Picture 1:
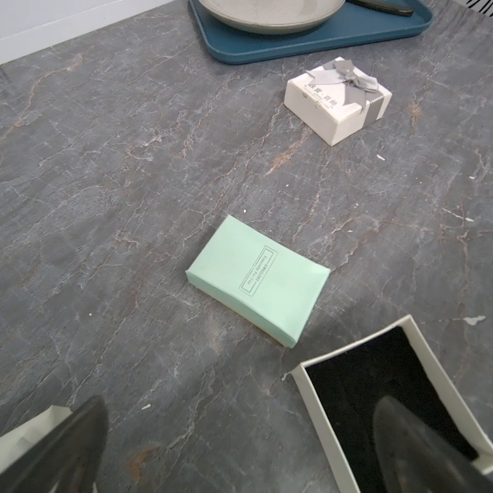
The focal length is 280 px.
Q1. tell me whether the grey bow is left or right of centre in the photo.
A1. Right.

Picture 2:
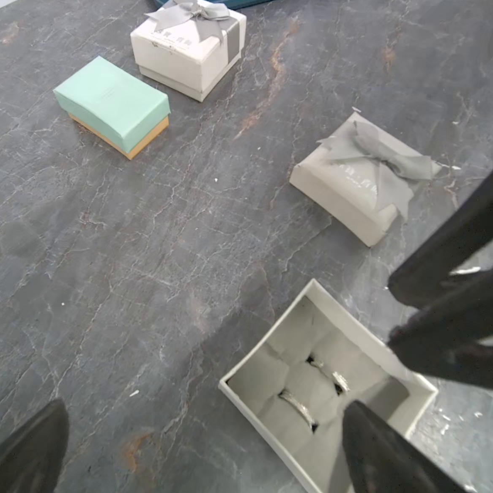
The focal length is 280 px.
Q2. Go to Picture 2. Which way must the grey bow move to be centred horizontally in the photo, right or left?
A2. Left.

